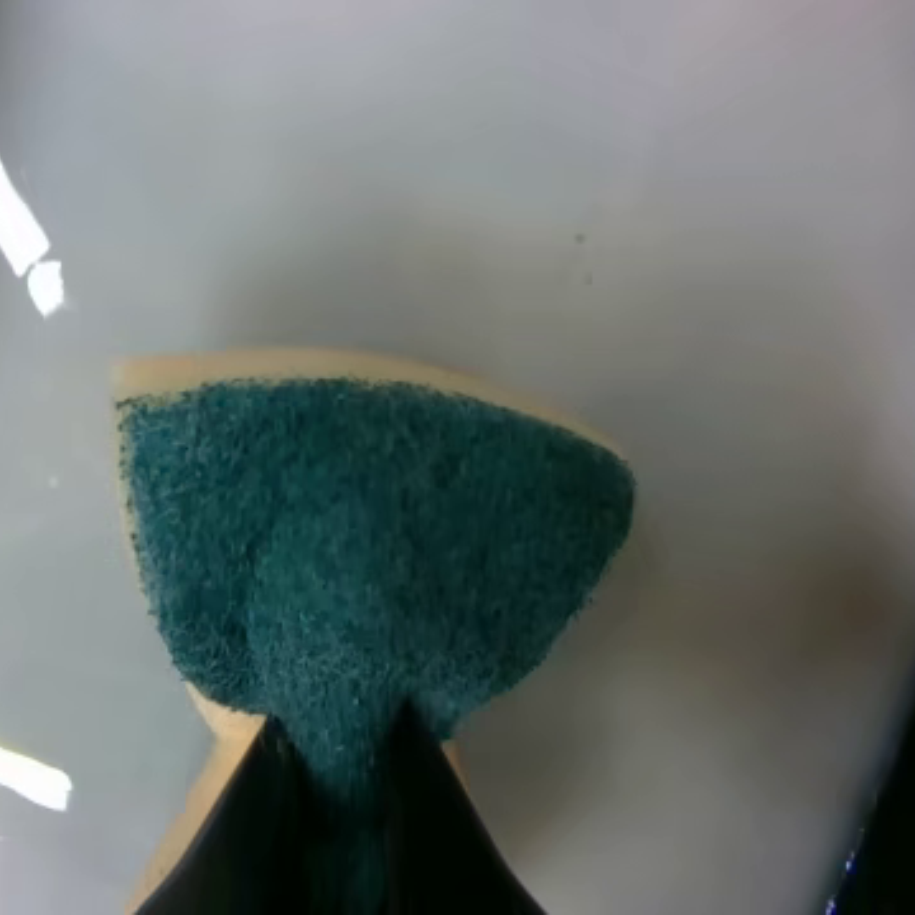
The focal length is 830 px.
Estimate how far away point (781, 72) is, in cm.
11.5
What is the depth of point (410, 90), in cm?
11.4
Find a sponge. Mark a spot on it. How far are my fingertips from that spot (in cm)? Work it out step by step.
Where the fingertips would meet: at (341, 752), depth ≈ 9.5 cm
Sponge: at (379, 519), depth ≈ 9.3 cm
Ahead = object depth - fingertip depth = 9.3 - 9.5 = -0.2 cm
Right of the fingertips ≈ 0.4 cm
Down from the fingertips ≈ -2.7 cm
Distance = sqrt(ahead^2 + right^2 + down^2) = sqrt((-0.2)^2 + 0.4^2 + (-2.7)^2) = 2.7 cm
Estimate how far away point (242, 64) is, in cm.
11.3
